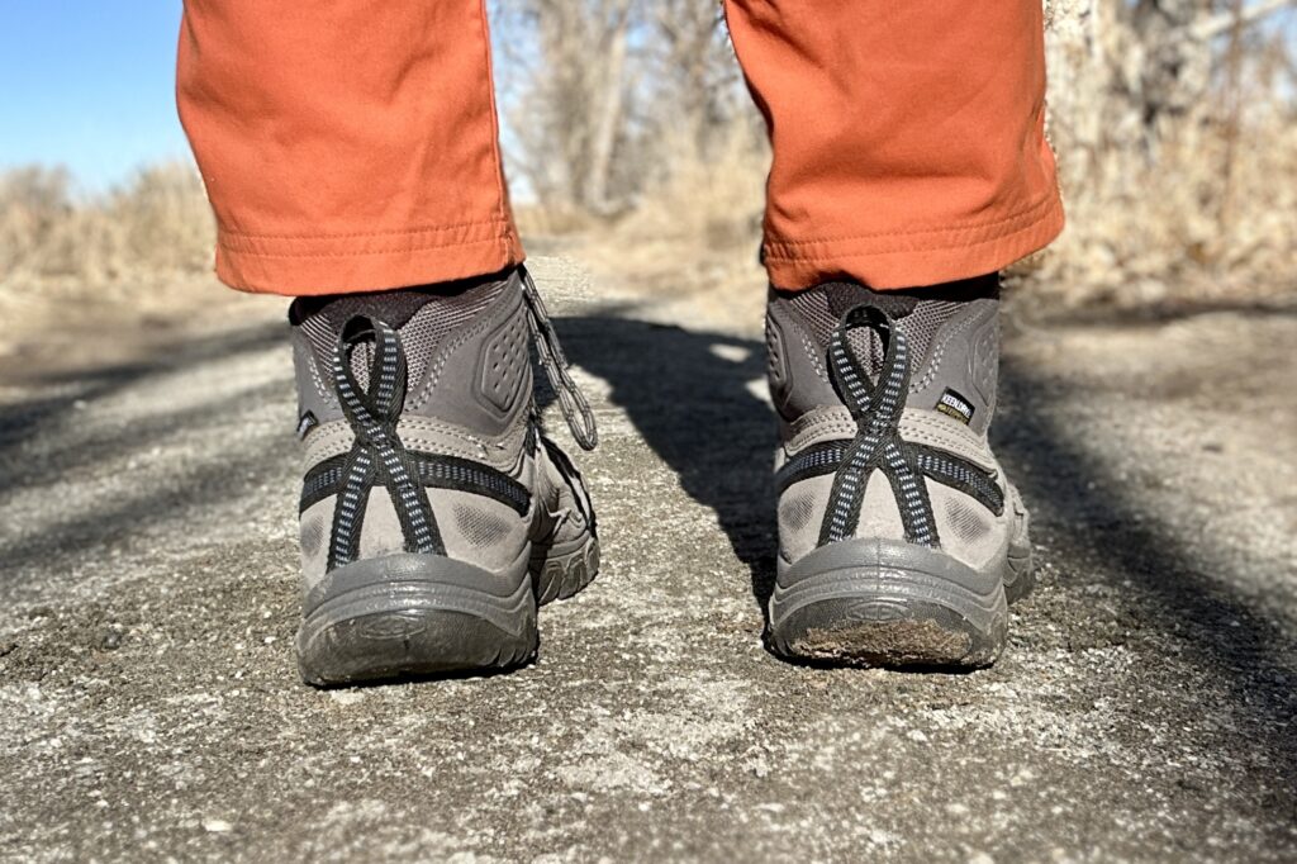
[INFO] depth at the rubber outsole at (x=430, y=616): 64.9 cm.
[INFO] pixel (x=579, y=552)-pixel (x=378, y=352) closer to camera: Pixel (x=378, y=352).
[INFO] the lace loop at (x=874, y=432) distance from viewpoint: 68.3 cm.
